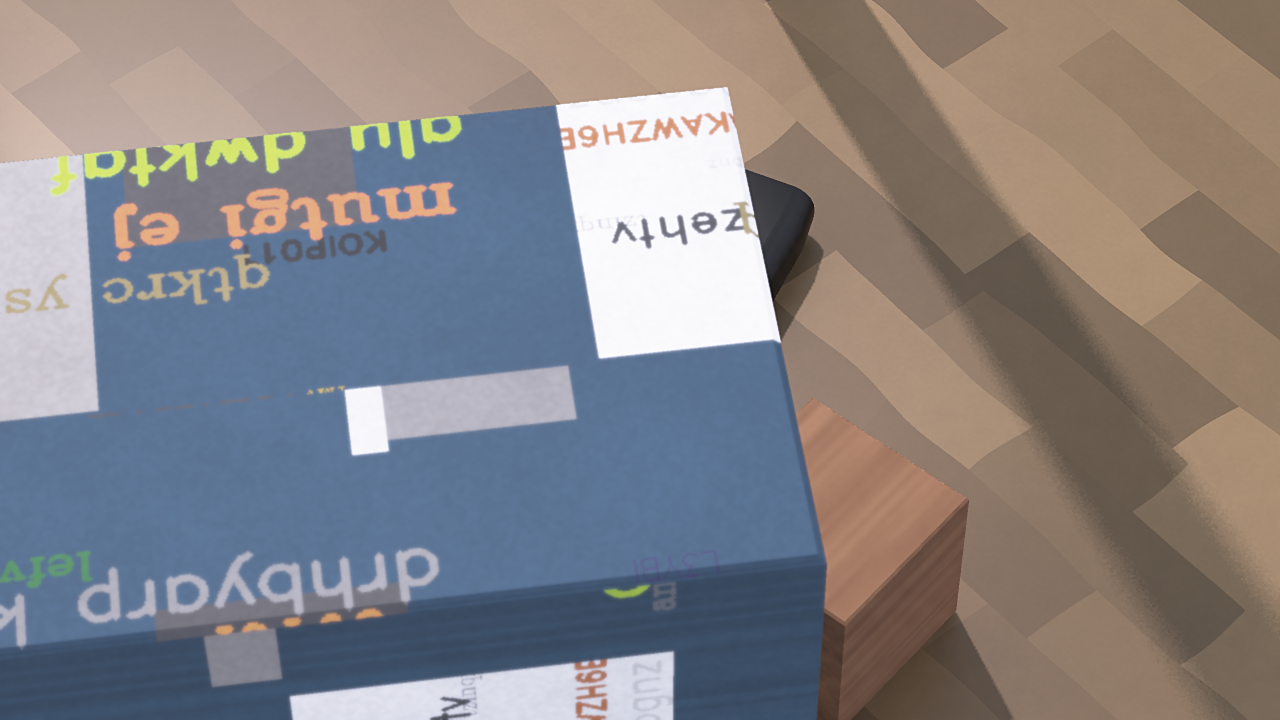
If you stretched a string from the surface at [604, 697] straight to the surface at [851, 647], how long would it be (centimeters)? Don't use digits.

Fifteen centimetres.

Work out how much farther the surface at [935, 222] lies from the camera than the surface at [558, 452] does. Report lengths in centimeters. Don't use digits.

Twenty-two centimetres.

What is the distance between the surface at [558, 452] and the surface at [993, 256], measured point to point (centimeters)? Don't use digits.

Twenty-three centimetres.

